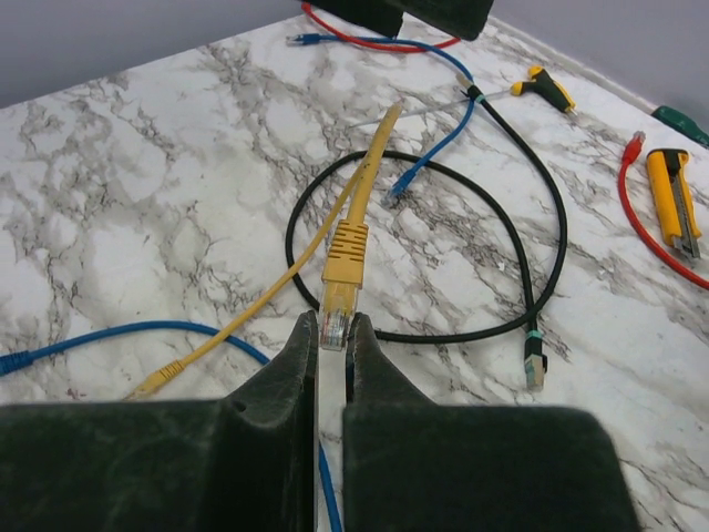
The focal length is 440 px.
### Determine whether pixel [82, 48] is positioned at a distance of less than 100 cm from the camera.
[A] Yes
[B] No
A

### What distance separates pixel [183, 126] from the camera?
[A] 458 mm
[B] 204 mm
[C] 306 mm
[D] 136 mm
A

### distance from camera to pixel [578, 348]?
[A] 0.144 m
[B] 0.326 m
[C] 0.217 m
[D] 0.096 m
B

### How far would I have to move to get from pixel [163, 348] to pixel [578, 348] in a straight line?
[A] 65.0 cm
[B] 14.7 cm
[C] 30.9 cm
C

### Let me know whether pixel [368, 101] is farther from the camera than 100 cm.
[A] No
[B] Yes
A

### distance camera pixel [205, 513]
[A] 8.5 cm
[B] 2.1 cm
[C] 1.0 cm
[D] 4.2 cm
D

